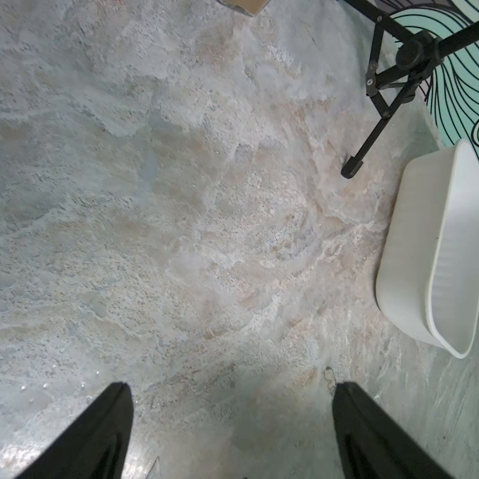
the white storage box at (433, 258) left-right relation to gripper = right
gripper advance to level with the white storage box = 19 centimeters
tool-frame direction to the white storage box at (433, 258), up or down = down
